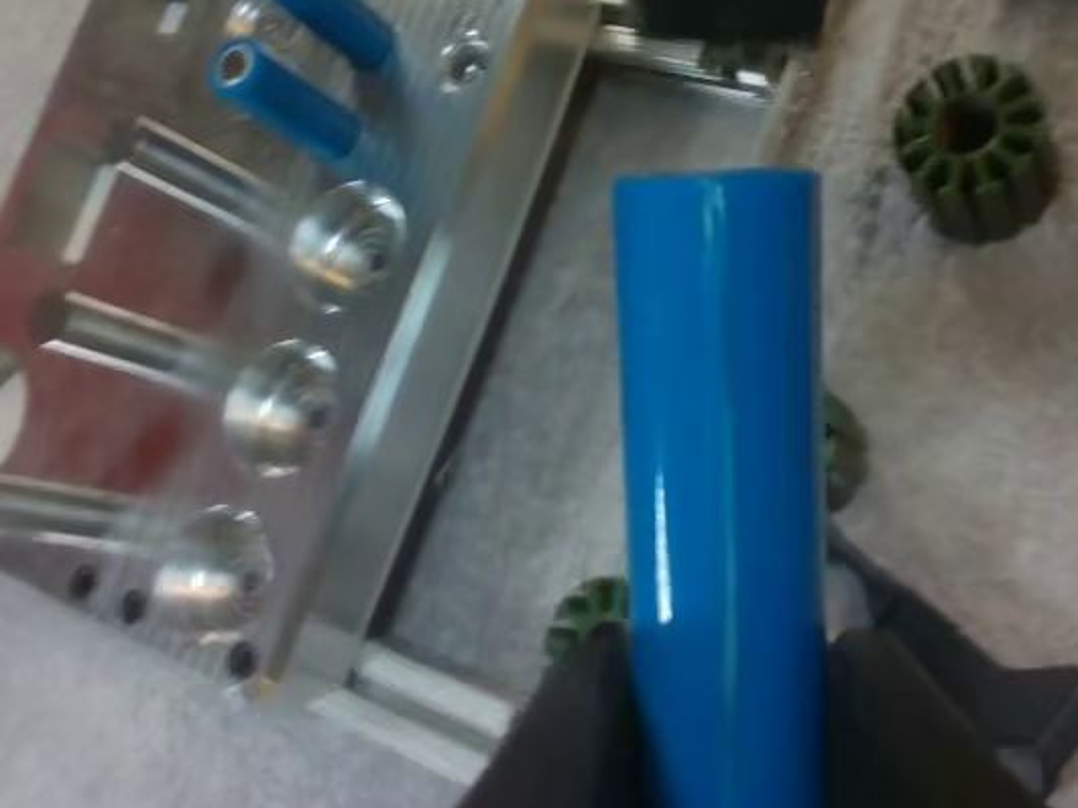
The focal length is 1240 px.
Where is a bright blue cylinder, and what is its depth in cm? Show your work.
Pixel: (251, 80)
Edge pixels: (216, 55), (354, 144)
Apparent size = √((354 - 216)² + (144 - 55)²) = 164 px
Actual size ≈ 4.7 cm
Depth = focal length × actual size / apparent size = 1240 × 4.7 / 164 = 35.5 cm
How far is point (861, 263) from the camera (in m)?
0.369
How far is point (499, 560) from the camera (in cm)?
38.8
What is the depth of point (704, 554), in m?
0.089
